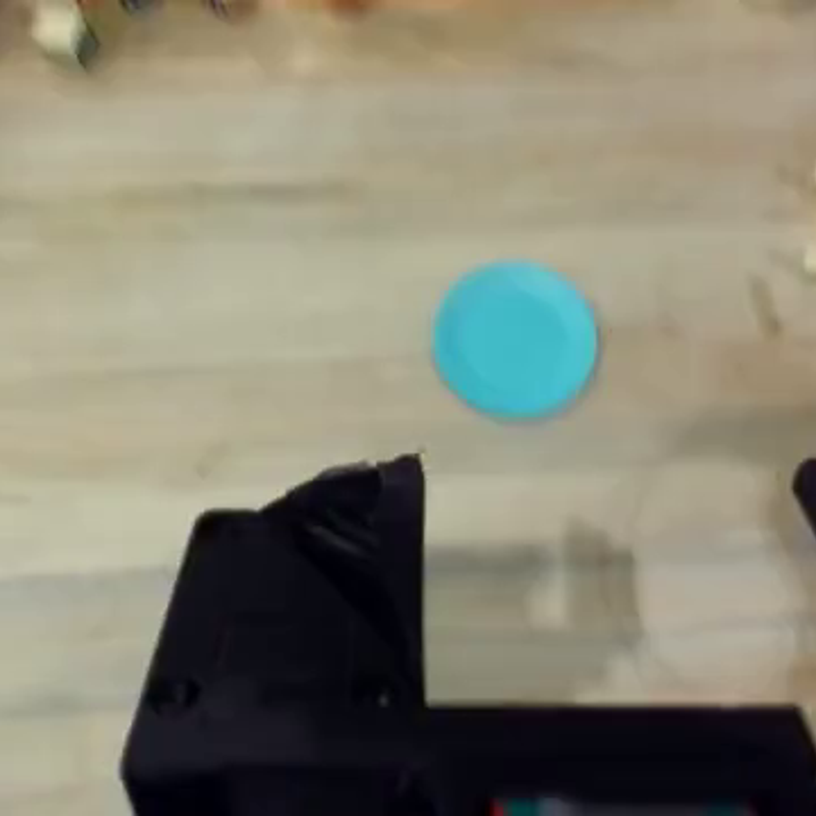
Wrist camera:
- required jaw opening for the pale blue plate at (513, 320) (meters): 0.115
- depth at the pale blue plate at (513, 320) (meters): 0.586
